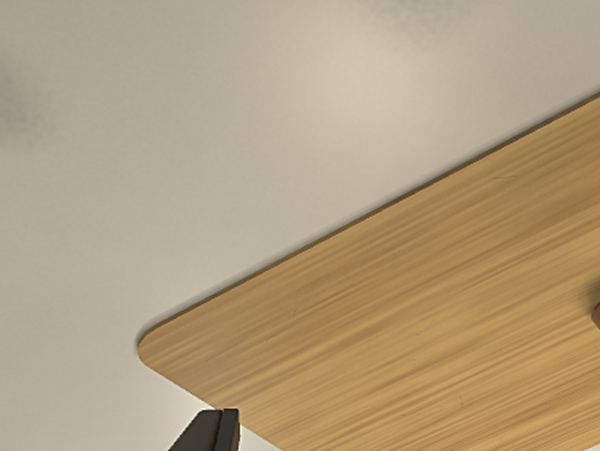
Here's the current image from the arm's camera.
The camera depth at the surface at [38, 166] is 0.102 metres.
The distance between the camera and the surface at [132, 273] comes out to 0.129 metres.
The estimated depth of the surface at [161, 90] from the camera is 0.098 metres.
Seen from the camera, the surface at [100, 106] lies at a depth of 0.097 metres.
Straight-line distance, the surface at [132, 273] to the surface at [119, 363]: 0.040 metres.
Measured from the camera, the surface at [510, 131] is 0.129 metres away.
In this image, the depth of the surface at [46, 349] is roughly 0.139 metres.
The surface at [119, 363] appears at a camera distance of 0.152 metres.
